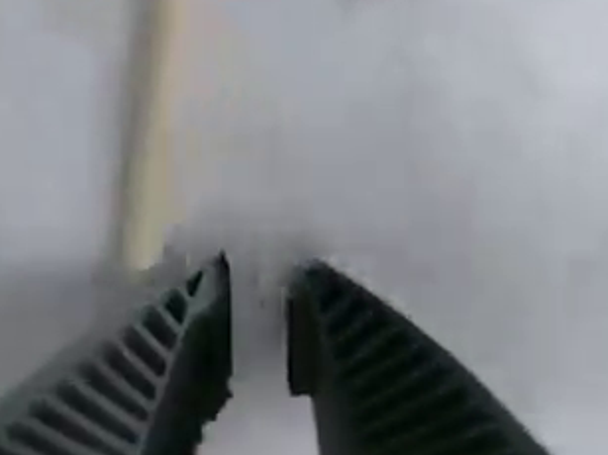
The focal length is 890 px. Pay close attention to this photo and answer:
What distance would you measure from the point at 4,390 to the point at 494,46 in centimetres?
8.9

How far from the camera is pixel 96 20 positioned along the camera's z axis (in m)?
0.110

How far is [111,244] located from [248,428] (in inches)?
1.51

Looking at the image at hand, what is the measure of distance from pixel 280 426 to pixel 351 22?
0.066 metres

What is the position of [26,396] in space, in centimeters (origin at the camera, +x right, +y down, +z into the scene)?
(-3.0, 1.8, 10.0)

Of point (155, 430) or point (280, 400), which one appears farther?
point (280, 400)

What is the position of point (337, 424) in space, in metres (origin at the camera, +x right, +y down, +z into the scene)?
(0.004, 0.022, 0.102)

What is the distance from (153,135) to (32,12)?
2.2 cm

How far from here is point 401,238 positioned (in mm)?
127

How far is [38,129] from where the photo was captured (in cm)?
11.7

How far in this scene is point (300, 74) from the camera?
0.377 ft

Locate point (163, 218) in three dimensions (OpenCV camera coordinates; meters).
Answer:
(-0.020, -0.001, 0.125)

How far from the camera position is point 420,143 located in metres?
0.120

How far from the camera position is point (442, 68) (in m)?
0.115

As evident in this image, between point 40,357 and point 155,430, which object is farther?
point 40,357

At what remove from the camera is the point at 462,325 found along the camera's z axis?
5.33 inches

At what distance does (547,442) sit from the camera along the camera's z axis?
0.482 ft

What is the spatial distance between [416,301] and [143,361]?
43 mm

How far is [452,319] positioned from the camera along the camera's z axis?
0.135 meters

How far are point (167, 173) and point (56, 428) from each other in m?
0.038
